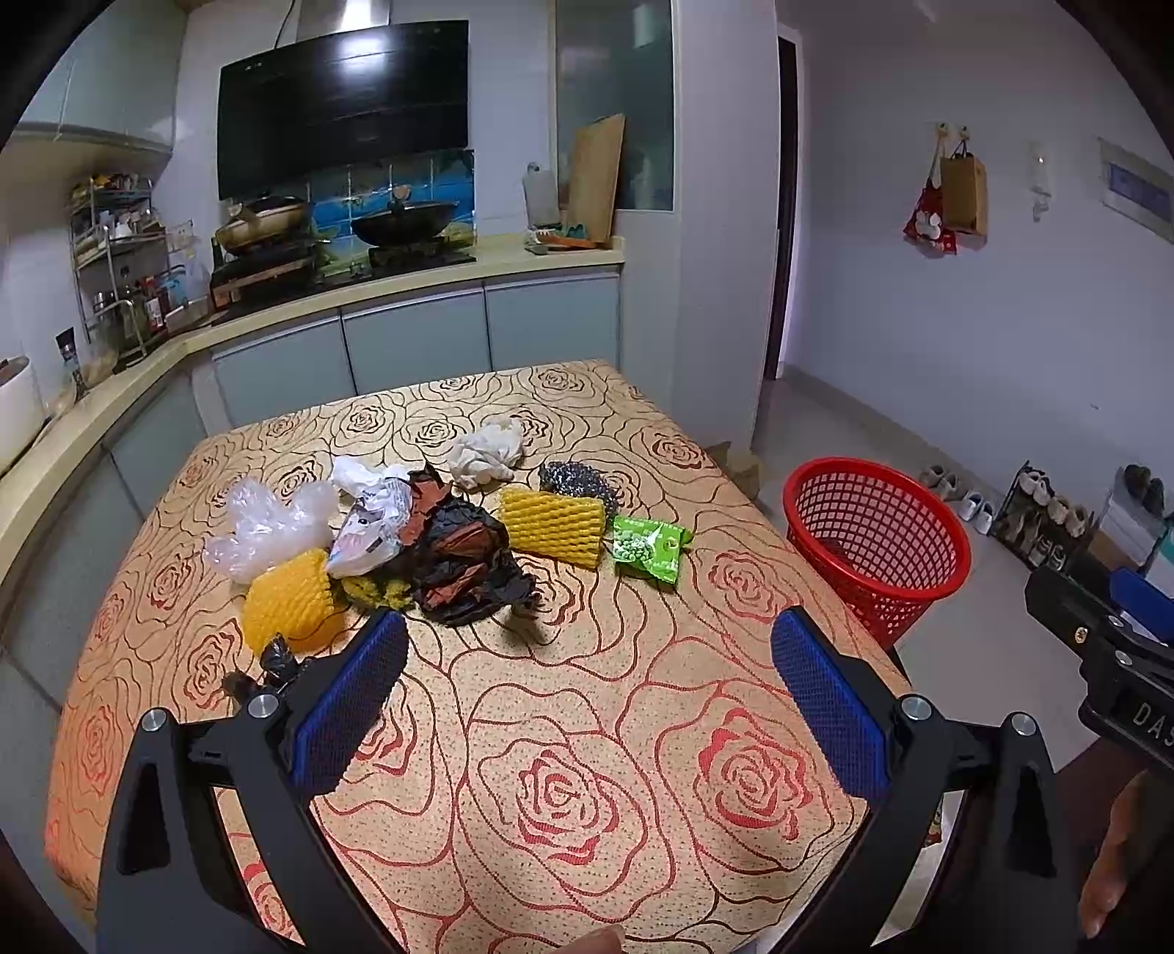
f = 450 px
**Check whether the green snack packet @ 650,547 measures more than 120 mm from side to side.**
No

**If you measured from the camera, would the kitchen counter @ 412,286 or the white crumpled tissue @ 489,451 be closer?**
Going with the white crumpled tissue.

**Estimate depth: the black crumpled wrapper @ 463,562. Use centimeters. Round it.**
The depth is 27 cm.

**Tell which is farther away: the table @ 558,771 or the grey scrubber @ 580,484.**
Looks like the grey scrubber.

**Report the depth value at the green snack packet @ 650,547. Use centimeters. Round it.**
It's 31 cm away.

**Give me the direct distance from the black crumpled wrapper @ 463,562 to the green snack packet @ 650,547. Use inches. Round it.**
About 5 in, straight-line.

